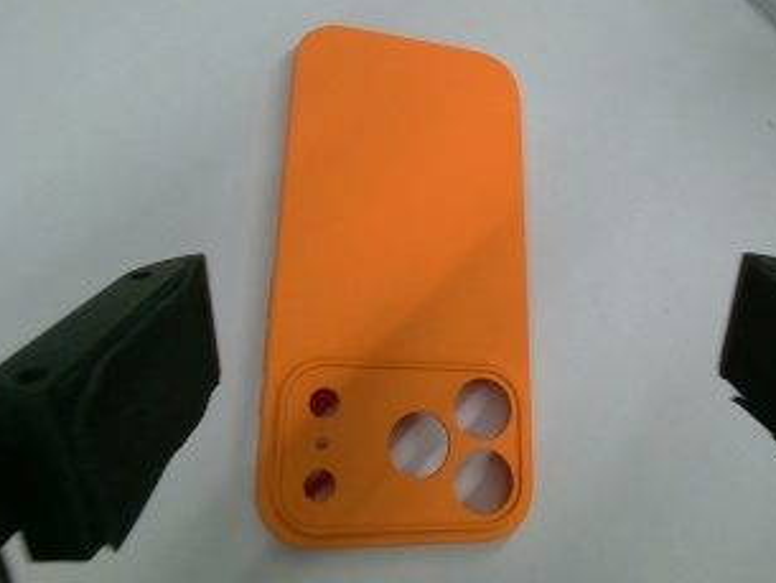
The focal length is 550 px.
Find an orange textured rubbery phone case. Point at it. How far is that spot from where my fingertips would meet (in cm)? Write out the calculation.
Where the fingertips would meet: at (485, 309), depth ≈ 11.2 cm
Orange textured rubbery phone case: at (400, 329), depth ≈ 15.3 cm
Forward = object depth - fingertip depth = 15.3 - 11.2 = 4.1 cm
Right of the fingertips ≈ -2.0 cm
Down from the fingertips ≈ 0.8 cm
Straight-line distance = √(forward² + right² + down²) = √(4.1² + (-2.0)² + 0.8²) = 4.6 cm
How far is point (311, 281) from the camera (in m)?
0.150
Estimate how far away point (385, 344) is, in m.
0.151
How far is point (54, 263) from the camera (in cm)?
14.5
